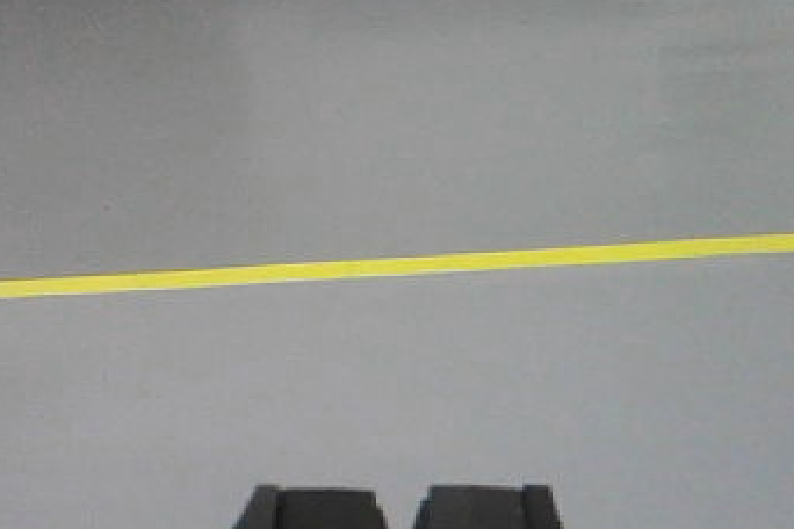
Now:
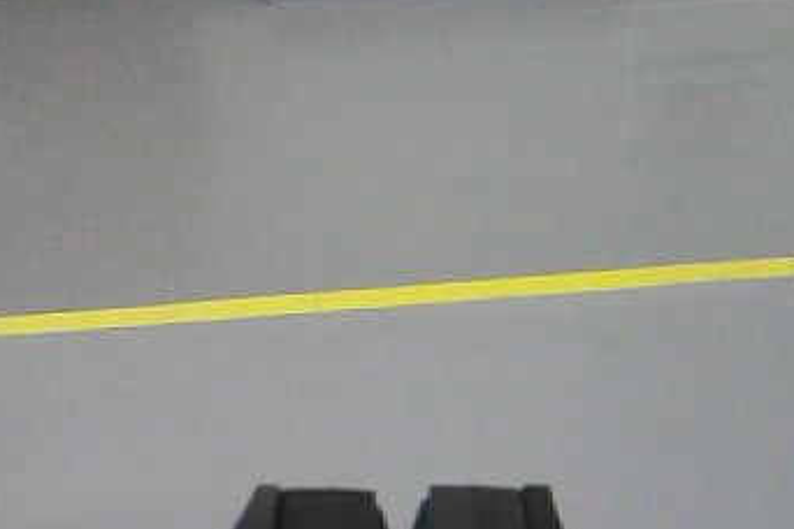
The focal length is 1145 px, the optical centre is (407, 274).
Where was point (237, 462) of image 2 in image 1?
[270, 416]
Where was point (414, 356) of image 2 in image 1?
[442, 319]
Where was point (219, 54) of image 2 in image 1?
[257, 39]
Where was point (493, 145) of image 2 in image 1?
[521, 126]
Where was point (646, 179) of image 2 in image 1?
[668, 160]
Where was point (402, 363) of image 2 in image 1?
[431, 325]
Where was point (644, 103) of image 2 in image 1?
[668, 88]
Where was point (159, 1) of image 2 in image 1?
out of view
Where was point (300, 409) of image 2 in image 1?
[334, 366]
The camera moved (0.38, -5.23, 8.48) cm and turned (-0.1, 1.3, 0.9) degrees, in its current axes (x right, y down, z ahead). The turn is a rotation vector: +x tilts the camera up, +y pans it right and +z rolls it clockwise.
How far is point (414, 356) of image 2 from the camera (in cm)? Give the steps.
In image 1: (442, 319)
Lens distortion: small
With the camera's turn undone = (442, 319) rotated by (0.1, -1.3, -0.9) degrees = (417, 317)
Shift in y = 317 - 356 = -39 px
Pixels from centre = 317 - 274 = 43 px
Depth = (focal length * move down - pixels from centre * move ahead) / shift = (1145 * (-5.23) - 43 * 8.48) / (-39) = (-5988.35 - 364.64) / (-39) = -6352.99 / (-39) = 162.9 cm
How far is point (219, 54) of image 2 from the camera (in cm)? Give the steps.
In image 1: (257, 39)
Lens distortion: small
With the camera's turn undone = (257, 39) rotated by (0.1, -1.3, -0.9) degrees = (227, 39)
Shift in y = 39 - 54 = -15 px
Pixels from centre = 39 - 274 = -235 px
Depth = (focal length * move down - pixels from centre * move ahead) / shift = (1145 * (-5.23) - (-235) * 8.48) / (-15) = (-5988.35 - (-1992.8)) / (-15) = -3995.55 / (-15) = 266.4 cm
